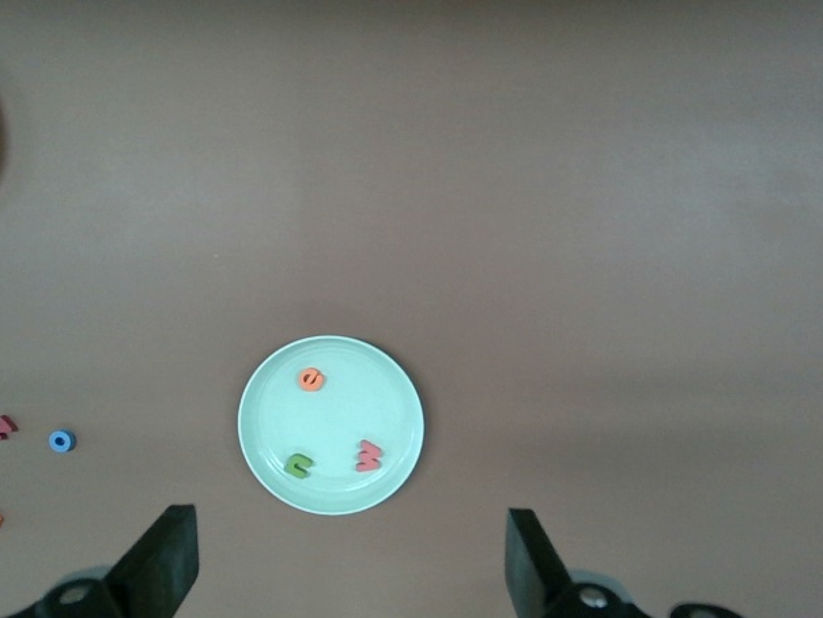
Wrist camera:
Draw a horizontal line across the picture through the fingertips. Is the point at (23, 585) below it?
yes
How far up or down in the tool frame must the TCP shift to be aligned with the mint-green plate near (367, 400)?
6.6 cm down
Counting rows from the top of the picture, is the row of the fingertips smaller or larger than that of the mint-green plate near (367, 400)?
larger
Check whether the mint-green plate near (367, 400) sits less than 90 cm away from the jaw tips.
yes
